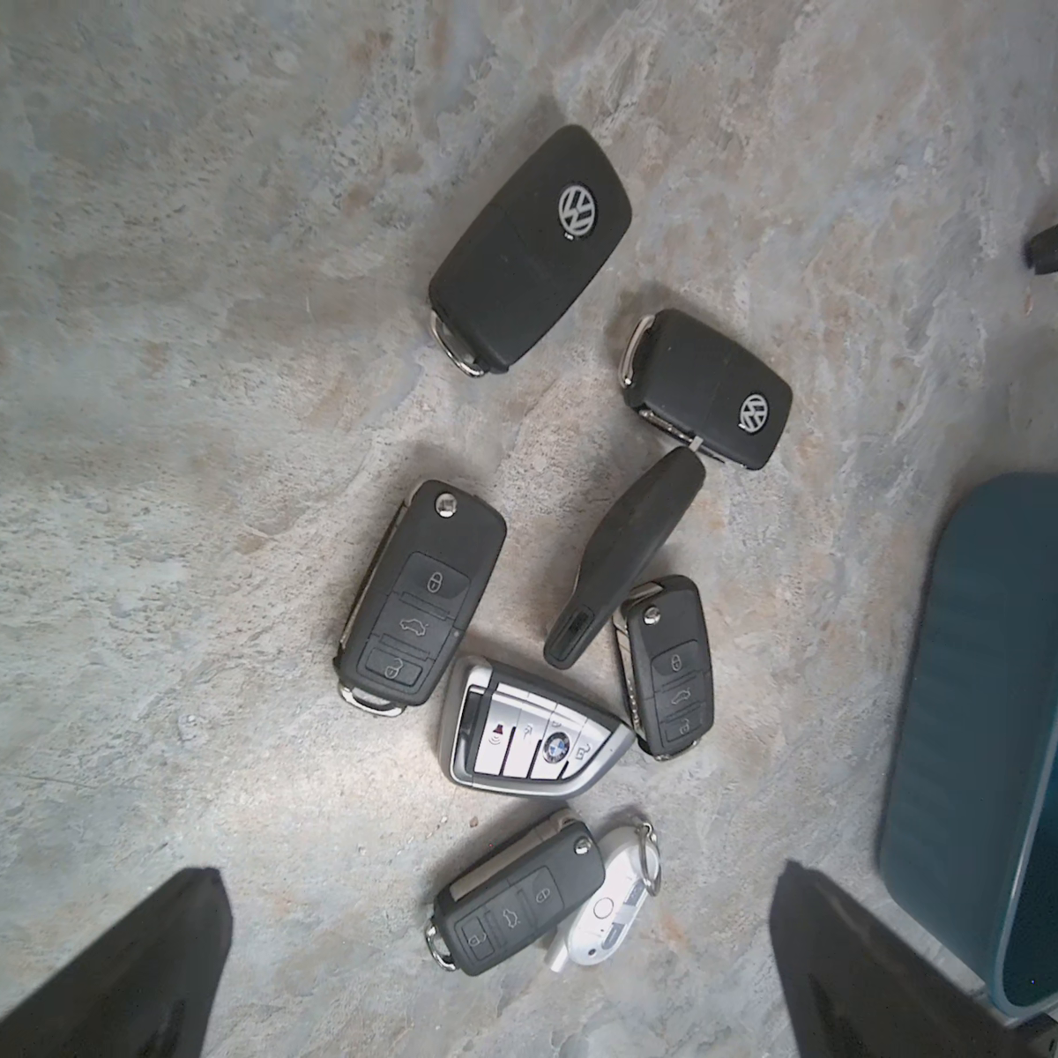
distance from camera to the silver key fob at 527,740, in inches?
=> 7.9 inches from the camera.
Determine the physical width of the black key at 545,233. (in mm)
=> Maybe 34 millimetres.
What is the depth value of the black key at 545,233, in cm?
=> The depth is 16.2 centimetres.
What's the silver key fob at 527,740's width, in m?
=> I'd put it at 0.038 metres.
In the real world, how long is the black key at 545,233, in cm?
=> Maybe 6.6 centimetres.
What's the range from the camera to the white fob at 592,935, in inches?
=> Somewhere near 9.2 inches.
